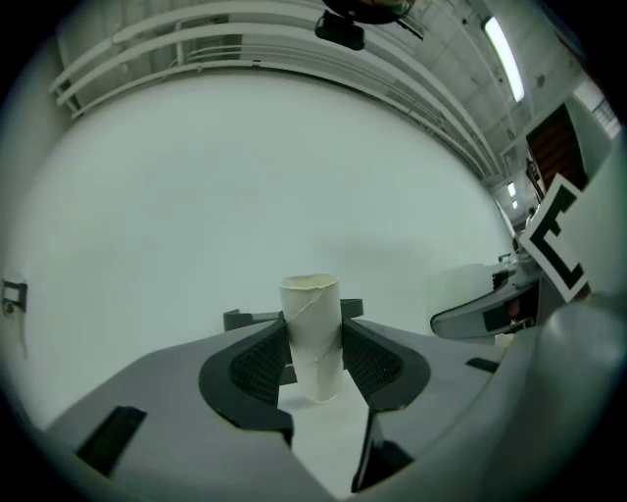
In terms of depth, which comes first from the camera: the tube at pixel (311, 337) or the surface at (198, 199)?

The tube at pixel (311, 337).

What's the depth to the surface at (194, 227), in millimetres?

230 mm.

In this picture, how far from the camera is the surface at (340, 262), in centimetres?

27.8 cm.

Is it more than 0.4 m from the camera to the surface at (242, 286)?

No.

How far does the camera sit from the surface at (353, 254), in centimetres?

29.0 cm.

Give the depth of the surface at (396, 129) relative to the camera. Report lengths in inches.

25.8 in.

